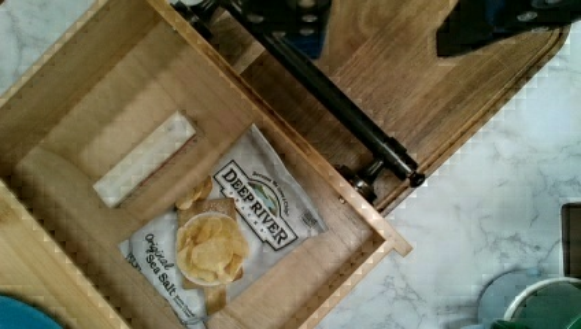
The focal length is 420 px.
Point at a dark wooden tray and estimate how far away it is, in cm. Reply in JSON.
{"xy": [439, 88], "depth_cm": 45.3}
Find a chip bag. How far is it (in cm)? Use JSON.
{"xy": [226, 240], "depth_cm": 40.8}
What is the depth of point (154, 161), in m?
0.43
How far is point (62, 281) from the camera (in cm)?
35.0
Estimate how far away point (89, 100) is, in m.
0.47
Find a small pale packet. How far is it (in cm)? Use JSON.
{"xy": [144, 159], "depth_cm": 43.0}
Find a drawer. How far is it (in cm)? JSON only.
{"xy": [137, 137], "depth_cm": 46.7}
